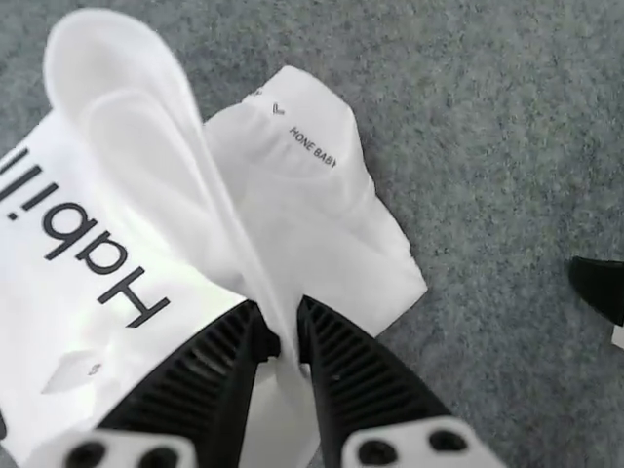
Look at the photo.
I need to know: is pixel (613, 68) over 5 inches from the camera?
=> Yep
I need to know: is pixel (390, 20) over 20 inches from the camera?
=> Nope
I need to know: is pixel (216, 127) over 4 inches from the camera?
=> Yep
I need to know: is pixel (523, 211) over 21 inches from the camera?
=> Nope
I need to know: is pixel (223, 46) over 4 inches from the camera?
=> Yep
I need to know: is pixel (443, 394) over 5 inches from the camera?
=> Yep
